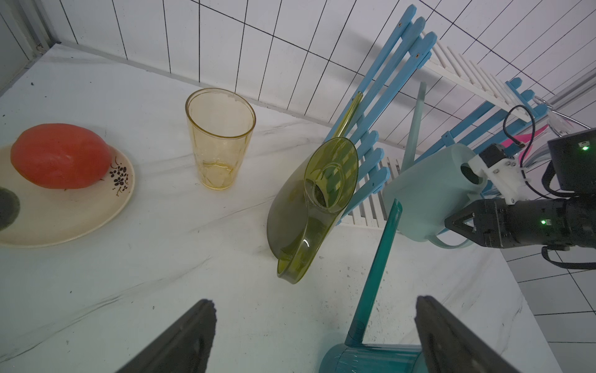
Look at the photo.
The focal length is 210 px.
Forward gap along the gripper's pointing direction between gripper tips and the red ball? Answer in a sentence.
The approach-axis offset between the TCP and the red ball is 16.4 cm.
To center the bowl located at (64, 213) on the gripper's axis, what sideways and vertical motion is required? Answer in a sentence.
The alignment correction needed for the bowl located at (64, 213) in the gripper's own frame is 30.1 cm left and 5.7 cm down.
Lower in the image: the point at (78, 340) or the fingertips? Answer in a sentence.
The point at (78, 340) is lower in the image.
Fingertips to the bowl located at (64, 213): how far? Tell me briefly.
Distance from the fingertips to the bowl: 34.4 cm.
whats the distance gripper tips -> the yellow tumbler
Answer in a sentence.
The distance separating the yellow tumbler from the fingertips is 21.1 cm.
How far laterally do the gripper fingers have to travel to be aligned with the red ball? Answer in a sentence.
Compared with the fingertips, the red ball sits off to the side by 27.8 cm left.
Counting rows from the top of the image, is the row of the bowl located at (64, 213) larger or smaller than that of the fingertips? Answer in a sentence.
The row number is smaller for the bowl located at (64, 213).
